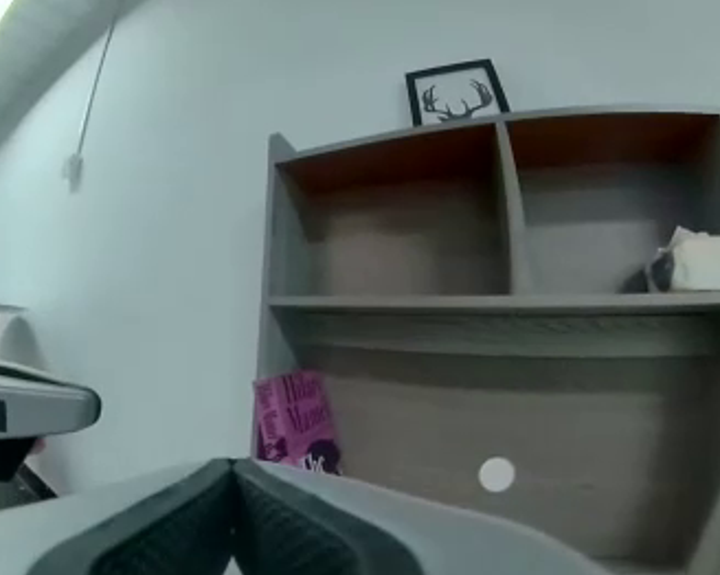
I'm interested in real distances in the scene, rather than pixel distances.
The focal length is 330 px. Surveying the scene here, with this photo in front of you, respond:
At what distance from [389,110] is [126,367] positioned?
2.823 ft

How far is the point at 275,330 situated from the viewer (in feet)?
1.515

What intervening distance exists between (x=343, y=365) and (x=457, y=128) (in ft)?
1.242

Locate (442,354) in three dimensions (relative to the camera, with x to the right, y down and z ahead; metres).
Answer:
(0.123, 0.096, 0.507)

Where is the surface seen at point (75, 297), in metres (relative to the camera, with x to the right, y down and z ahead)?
(-0.923, 0.028, 0.821)

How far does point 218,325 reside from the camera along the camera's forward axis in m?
0.635

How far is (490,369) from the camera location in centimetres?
48.9

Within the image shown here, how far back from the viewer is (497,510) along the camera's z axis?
445mm

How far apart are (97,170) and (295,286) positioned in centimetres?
98.9

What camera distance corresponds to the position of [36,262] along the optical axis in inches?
38.15

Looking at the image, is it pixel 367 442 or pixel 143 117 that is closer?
pixel 367 442

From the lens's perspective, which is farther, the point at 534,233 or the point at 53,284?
the point at 53,284

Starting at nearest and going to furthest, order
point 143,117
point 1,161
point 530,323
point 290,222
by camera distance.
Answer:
point 530,323, point 290,222, point 143,117, point 1,161

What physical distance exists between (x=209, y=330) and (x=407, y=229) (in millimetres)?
437

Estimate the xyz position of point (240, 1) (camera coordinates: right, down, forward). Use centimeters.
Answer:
(-28.7, -89.2, 79.9)

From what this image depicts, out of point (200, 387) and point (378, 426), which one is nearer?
point (378, 426)

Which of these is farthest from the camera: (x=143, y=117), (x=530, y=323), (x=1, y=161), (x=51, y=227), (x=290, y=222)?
(x=1, y=161)

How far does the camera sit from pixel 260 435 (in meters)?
0.384

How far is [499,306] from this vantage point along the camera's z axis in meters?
0.374

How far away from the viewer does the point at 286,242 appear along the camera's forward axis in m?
0.510

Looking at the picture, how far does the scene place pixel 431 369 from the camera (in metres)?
0.509

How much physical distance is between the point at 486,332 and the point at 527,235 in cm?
15.6

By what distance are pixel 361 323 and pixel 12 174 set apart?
244.3 cm
